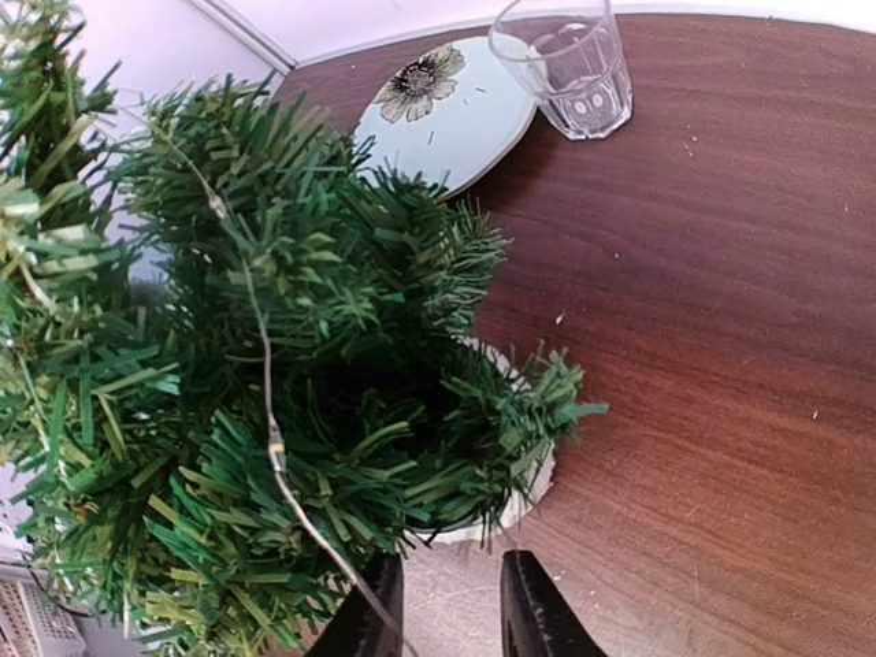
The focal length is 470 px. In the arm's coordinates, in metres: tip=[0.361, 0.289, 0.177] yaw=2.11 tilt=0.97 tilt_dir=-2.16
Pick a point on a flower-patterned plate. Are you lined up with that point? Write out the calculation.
Flower-patterned plate: pixel (452, 112)
Spot straight below the gripper: (452, 574)
Offset right in the picture ≈ -0.082 m
Offset up in the picture ≈ 0.339 m
Picture right, in the arm's axes = (cos(yaw), sin(yaw)) = (cos(2.11), sin(2.11)) = (-0.513, 0.858)
Picture up, in the arm's axes = (-sin(yaw), cos(yaw)) = (-0.858, -0.513)
Move = offset right · picture right + offset up · picture up = -0.082 · (-0.513, 0.858) + 0.339 · (-0.858, -0.513) = (-0.249, -0.244) m
Goal = tip + move = (0.361, 0.289) + (-0.249, -0.244) = (0.112, 0.045) m
Distance to move = √((-0.249)² + (-0.244)²) = 0.349 m
Lined up (within 0.02 m)? 0.349 ≥ 0.02, so no
